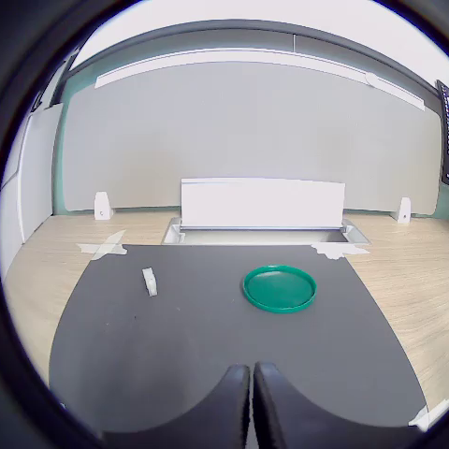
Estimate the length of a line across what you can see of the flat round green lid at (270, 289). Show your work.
Physical span ≈ 8.6 cm
Opposite edges: (242, 289), (316, 289)
Span in the image = 316 − 242 = 74 px
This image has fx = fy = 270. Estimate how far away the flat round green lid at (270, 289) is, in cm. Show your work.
Distance from the camera = focal length × physical span / span in the image = 270 × 8.6 / 74 = 31.4 cm
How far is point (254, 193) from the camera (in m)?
0.48
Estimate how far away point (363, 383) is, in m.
0.17
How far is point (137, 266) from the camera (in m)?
0.33
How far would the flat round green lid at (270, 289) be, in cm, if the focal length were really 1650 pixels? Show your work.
Distance from the camera = focal length × physical span / span in the image = 1650 × 8.6 / 74 = 191.8 cm
